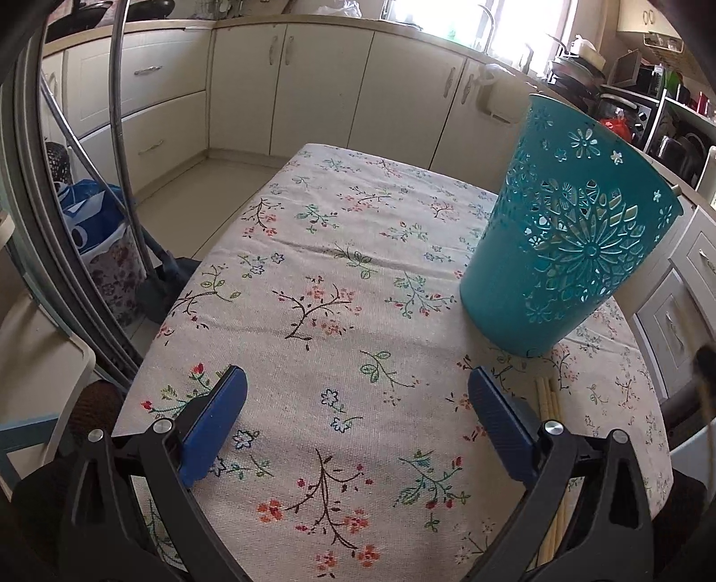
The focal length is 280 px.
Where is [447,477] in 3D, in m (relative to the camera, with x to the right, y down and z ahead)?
(0.046, 0.092, 0.109)

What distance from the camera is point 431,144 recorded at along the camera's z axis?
1.020 metres

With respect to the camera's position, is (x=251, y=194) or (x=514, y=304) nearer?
(x=514, y=304)

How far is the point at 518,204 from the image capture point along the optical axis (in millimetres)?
135

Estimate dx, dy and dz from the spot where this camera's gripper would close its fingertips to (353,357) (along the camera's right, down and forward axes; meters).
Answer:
(-0.001, 0.002, 0.018)

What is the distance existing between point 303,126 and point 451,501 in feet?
4.275

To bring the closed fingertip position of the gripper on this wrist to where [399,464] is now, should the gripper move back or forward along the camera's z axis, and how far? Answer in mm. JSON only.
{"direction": "back", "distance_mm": 20}

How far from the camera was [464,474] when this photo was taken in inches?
4.35

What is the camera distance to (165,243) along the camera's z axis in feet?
2.522

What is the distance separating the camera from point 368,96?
92.0 centimetres

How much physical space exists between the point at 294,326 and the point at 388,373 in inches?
2.32

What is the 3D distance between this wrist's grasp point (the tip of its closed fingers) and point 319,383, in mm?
22

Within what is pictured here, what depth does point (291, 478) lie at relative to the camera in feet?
0.315

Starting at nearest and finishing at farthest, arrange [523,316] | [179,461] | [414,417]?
[179,461], [414,417], [523,316]

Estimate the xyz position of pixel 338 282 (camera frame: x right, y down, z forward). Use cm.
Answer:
(-1.2, -0.6, 18.7)

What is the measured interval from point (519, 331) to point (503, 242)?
0.062 meters

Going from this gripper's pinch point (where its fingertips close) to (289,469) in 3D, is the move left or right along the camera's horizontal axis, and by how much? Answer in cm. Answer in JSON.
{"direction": "left", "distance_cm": 2.8}

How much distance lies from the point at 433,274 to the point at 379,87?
1.046m

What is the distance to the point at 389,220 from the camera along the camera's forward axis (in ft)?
0.845

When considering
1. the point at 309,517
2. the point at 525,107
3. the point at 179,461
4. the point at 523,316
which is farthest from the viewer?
the point at 525,107

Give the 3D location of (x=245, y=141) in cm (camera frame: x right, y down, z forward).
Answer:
(-54.0, -73.5, 113.2)

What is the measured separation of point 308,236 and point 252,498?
18.3 centimetres

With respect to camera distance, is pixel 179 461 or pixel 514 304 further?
pixel 514 304

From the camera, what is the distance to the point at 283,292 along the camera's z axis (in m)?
0.169

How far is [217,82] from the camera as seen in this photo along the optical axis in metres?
0.900

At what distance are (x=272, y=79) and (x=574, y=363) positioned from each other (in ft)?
4.396

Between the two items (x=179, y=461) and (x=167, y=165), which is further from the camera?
(x=167, y=165)
